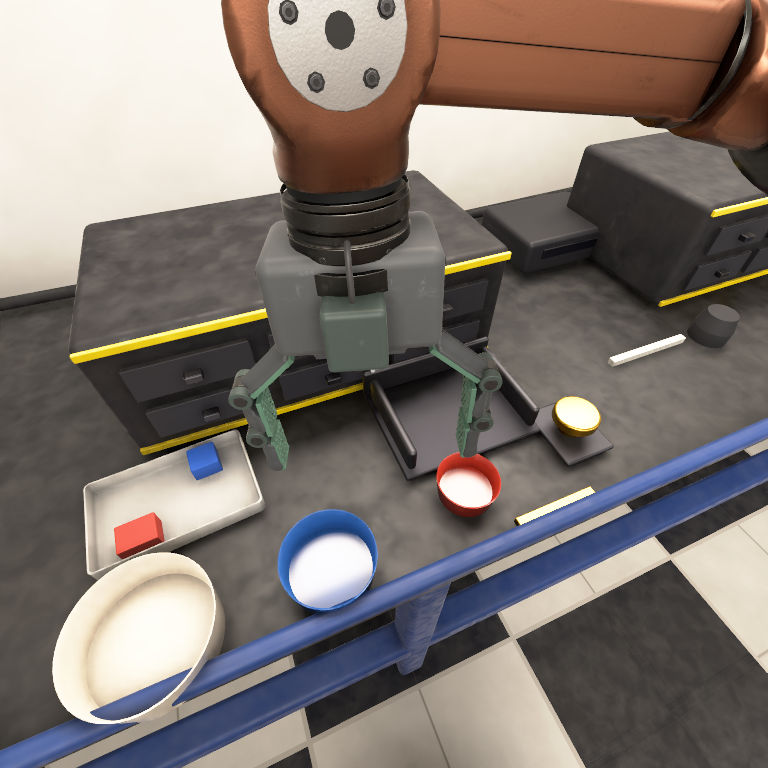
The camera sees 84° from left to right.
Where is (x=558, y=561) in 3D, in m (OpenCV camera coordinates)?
(0.430, 0.438, 1.049)

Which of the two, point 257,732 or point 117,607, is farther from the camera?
point 257,732

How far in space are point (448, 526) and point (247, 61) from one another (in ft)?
1.831

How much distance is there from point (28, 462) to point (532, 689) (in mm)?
1268

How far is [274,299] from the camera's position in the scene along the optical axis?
0.704 ft

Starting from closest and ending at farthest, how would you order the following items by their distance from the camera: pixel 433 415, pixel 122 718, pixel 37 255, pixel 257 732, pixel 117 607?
pixel 122 718
pixel 117 607
pixel 433 415
pixel 257 732
pixel 37 255

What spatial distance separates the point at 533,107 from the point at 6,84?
1383 millimetres

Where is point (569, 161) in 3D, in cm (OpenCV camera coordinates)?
(78.9, -94.6, 181.0)

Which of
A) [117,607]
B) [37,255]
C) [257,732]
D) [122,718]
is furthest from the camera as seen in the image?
[37,255]

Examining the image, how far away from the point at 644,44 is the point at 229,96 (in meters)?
1.296

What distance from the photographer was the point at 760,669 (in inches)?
45.96

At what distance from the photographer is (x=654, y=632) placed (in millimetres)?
1228

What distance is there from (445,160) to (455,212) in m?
1.022

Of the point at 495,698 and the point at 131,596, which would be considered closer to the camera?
the point at 131,596

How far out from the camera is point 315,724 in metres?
1.087

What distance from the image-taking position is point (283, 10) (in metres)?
0.134

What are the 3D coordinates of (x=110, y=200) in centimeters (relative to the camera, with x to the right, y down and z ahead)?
(-81.5, -54.7, 126.8)

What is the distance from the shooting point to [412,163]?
1.549 meters

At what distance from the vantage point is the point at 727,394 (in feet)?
2.479

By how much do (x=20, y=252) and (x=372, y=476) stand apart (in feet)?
4.425

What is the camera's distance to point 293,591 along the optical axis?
52.5cm

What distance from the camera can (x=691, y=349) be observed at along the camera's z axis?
0.835 metres
